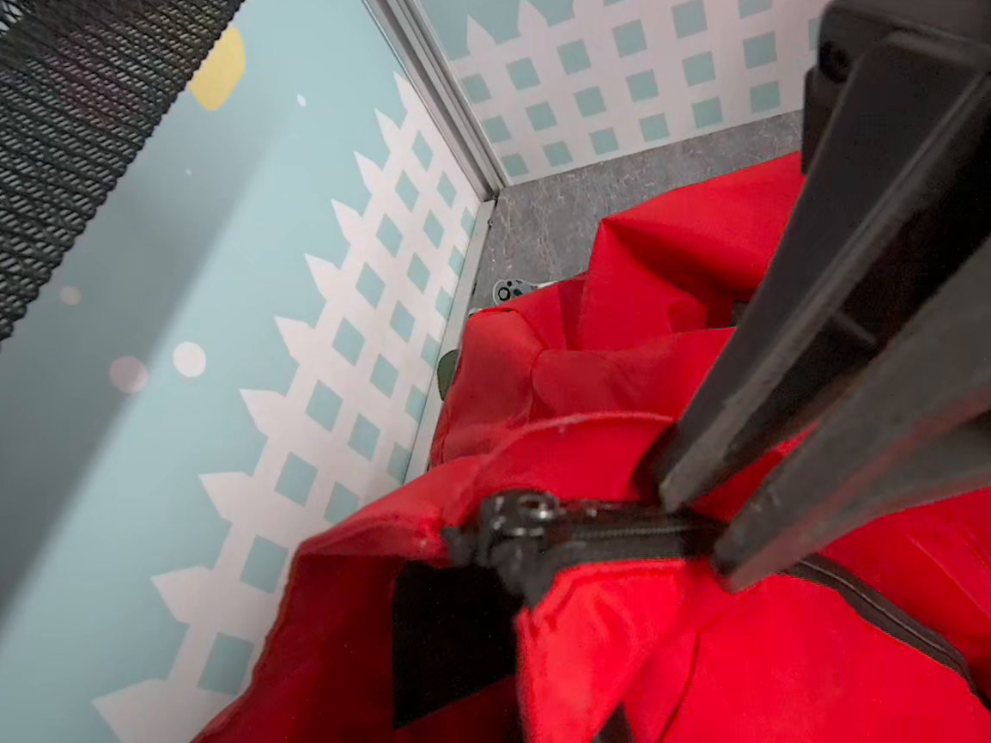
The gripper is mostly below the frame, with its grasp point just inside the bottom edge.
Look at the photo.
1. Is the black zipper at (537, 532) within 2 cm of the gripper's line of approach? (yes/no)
no
